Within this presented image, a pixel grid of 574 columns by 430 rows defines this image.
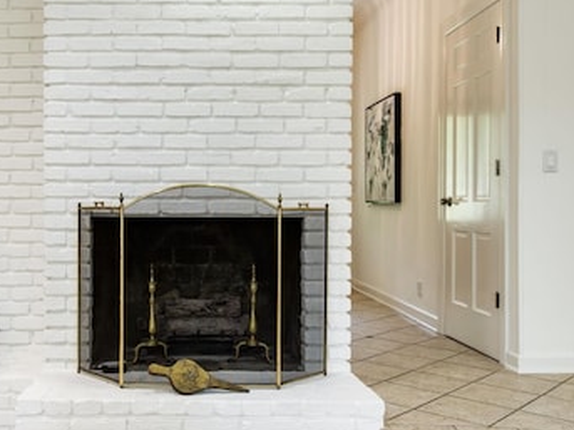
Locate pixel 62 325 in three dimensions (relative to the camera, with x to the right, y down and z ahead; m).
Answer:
(-1.00, 0.49, 2.66)

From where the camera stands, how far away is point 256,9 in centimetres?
275

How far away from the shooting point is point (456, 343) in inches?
159

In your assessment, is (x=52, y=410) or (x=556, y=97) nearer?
(x=52, y=410)

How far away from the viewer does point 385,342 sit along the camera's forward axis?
400 cm

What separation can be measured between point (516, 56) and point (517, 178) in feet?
2.10

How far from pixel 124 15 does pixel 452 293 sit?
2.69 metres

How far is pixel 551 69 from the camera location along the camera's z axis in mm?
3406

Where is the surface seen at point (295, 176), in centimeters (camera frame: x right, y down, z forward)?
(3, -17, 279)

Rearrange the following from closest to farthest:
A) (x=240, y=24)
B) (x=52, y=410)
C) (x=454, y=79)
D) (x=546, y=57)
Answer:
(x=52, y=410) → (x=240, y=24) → (x=546, y=57) → (x=454, y=79)

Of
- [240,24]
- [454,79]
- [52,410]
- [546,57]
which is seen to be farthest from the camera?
[454,79]

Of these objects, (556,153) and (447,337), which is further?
(447,337)

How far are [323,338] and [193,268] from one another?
651 mm

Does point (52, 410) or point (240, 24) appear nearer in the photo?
point (52, 410)

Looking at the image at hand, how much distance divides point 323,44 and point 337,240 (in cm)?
87

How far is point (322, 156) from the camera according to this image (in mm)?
2801

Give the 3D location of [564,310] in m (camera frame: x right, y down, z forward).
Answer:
(1.41, 0.49, 3.42)

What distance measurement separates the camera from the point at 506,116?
3.50 metres

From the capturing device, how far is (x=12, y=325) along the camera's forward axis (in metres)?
2.91

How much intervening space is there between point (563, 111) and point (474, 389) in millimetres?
1495

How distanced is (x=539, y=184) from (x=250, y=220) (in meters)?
1.60

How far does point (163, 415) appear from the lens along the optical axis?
240 cm

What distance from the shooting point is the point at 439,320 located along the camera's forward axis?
436cm
